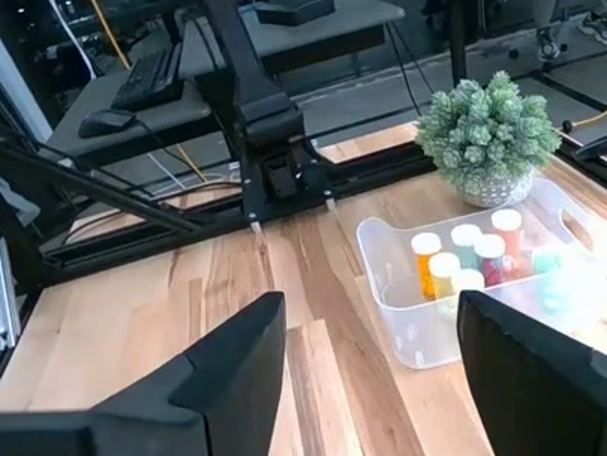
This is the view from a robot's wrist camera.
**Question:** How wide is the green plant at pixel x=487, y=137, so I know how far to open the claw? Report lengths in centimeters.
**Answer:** Something like 13.2 cm.

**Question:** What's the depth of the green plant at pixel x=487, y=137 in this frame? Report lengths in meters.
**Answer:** Roughly 0.507 m.

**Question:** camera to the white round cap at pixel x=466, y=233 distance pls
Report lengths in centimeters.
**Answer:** The white round cap at pixel x=466, y=233 sits about 45.4 cm away.

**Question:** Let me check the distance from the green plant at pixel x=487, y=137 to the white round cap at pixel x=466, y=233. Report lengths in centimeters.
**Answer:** 11.9 cm or so.

